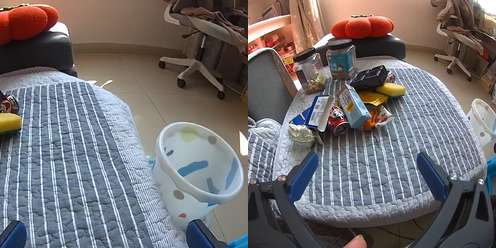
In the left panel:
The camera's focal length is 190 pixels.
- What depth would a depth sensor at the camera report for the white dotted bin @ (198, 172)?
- 44.5 cm.
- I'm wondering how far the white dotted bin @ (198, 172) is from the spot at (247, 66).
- 170.8 cm.
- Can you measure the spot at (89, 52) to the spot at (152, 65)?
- 56.9 cm.
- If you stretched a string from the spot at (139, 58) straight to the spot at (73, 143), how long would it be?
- 141.6 cm.
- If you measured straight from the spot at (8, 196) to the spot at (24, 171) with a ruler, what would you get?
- 5.7 cm.
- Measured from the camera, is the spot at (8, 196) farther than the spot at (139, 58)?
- No.
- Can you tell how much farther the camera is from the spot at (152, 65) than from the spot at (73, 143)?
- 116.6 cm.
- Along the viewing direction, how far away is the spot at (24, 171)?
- 29.6 cm.
